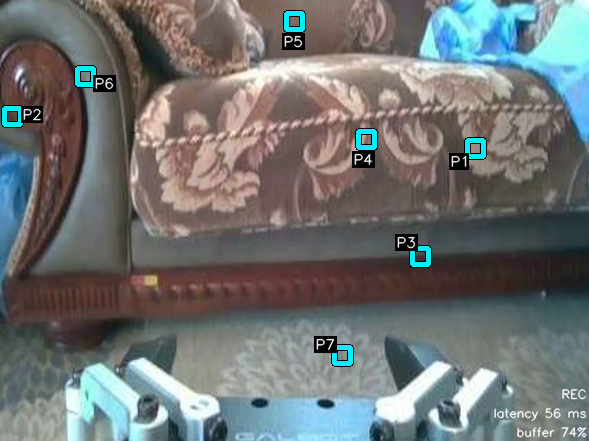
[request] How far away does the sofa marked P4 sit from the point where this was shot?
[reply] 89.2 cm
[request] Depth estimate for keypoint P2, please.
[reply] 79.8 cm
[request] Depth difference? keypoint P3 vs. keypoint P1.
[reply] 15.1 cm
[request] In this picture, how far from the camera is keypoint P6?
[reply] 81.8 cm
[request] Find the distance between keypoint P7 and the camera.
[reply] 107.0 cm
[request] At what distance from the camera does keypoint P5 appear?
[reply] 165.3 cm
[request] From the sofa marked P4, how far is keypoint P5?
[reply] 88.9 cm
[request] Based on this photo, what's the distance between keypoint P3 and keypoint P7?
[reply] 25.5 cm
